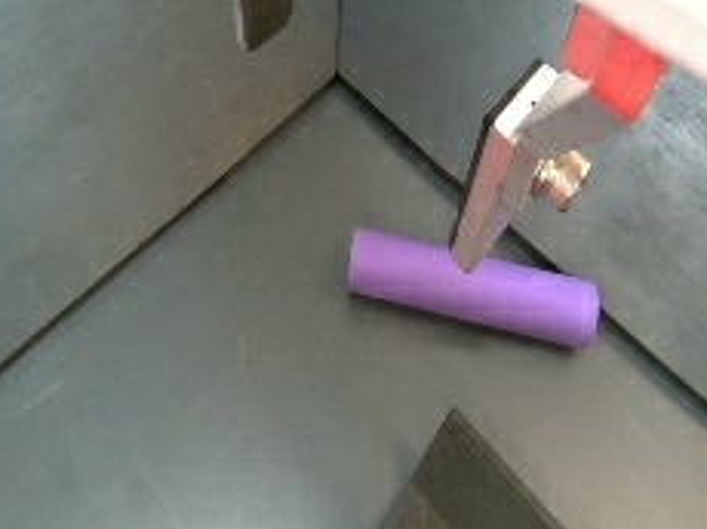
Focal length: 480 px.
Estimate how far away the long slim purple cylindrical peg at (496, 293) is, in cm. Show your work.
Actual span ~ 14.7 cm
Edge pixels: (351, 257), (596, 318)
Apparent span = sqrt((596 - 351)**2 + (318 - 257)**2) = 252 px
Distance = focal length * actual span / apparent span = 480 * 14.7 / 252 = 28.0 cm
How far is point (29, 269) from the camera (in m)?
0.297
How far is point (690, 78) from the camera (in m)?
0.287
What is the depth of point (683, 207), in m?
0.288
